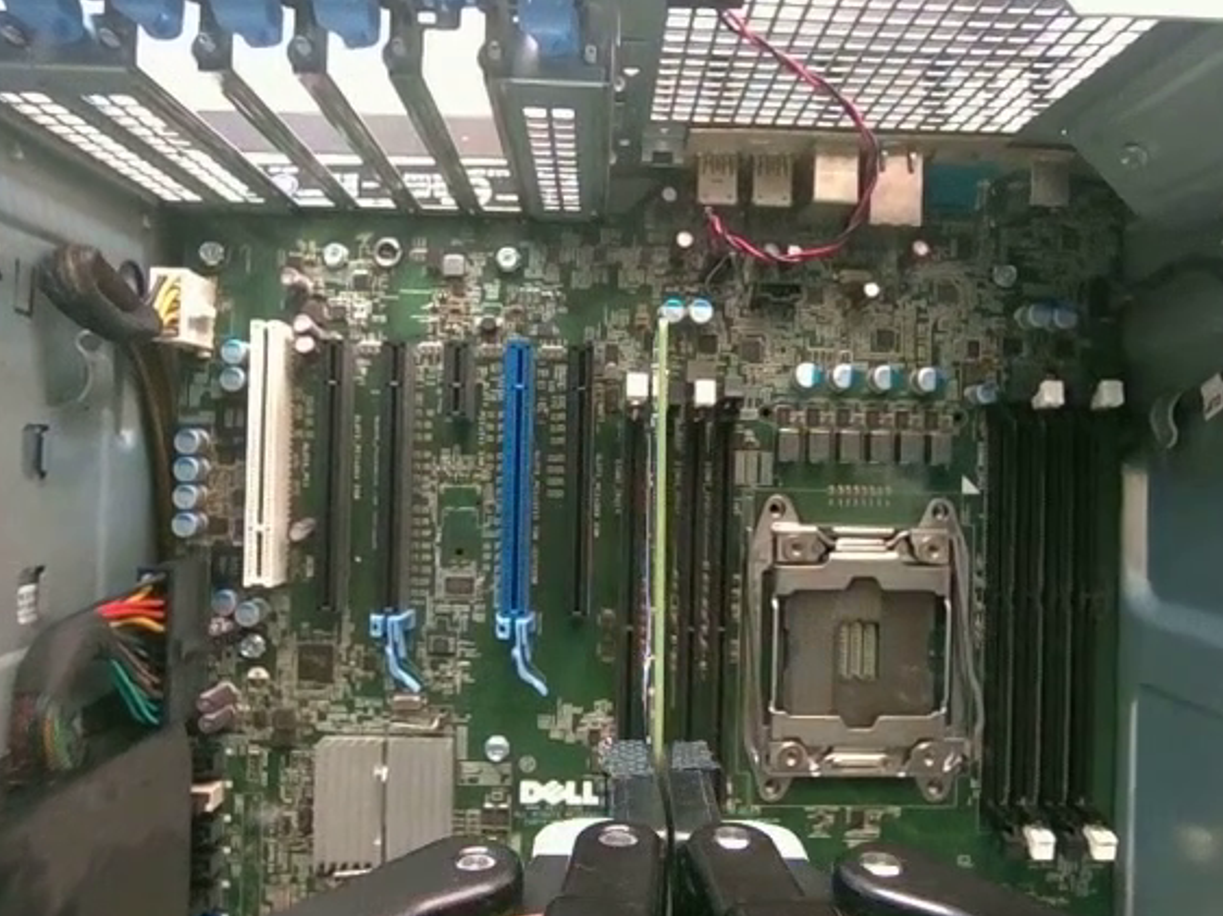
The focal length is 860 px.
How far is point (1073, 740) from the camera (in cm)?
29.0
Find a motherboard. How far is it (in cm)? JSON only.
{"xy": [540, 494], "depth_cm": 29.1}
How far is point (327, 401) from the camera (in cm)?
28.1
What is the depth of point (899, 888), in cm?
8.6
